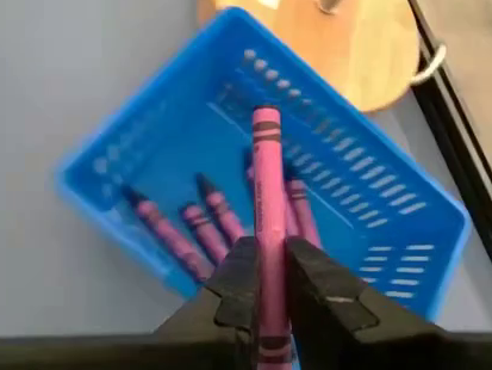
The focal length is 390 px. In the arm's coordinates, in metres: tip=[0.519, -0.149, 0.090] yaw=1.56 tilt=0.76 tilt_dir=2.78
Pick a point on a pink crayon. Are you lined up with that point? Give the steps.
Pink crayon: at (263, 185)
Spot straight below the gripper: (197, 291)
Error right in the picture ≈ -0.004 m
Error up in the picture ≈ 0.019 m
Picture right, in the arm's axes = (cos(yaw), sin(yaw)) = (cos(1.56), sin(1.56)) = (0.011, 1.000)
Picture up, in the arm's axes = (-sin(yaw), cos(yaw)) = (-1.000, 0.011)
Move = error right × picture right + error up × picture up = -0.004 × (0.011, 1.000) + 0.019 × (-1.000, 0.011) = (-0.019, -0.004) m
New position = tip + move = (0.519, -0.149) + (-0.019, -0.004) = (0.500, -0.153) m
Length of the move = √((-0.019)² + (-0.004)²) = 0.019 m
Lined up (within 0.02 m)? 0.019 < 0.02, so yes
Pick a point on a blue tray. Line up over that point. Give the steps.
Blue tray: at (151, 171)
Spot straight below the gripper: (197, 291)
Error right in the picture ≈ -0.027 m
Error up in the picture ≈ 0.057 m
Picture right, in the arm's axes = (cos(yaw), sin(yaw)) = (cos(1.56), sin(1.56)) = (0.011, 1.000)
Picture up, in the arm's axes = (-sin(yaw), cos(yaw)) = (-1.000, 0.011)
Move = error right × picture right + error up × picture up = -0.027 × (0.011, 1.000) + 0.057 × (-1.000, 0.011) = (-0.057, -0.026) m
New position = tip + move = (0.519, -0.149) + (-0.057, -0.026) = (0.462, -0.175) m
Length of the move = √((-0.057)² + (-0.026)²) = 0.063 m
Lined up before the move (within 0.02 m)? 0.063 ≥ 0.02, so no
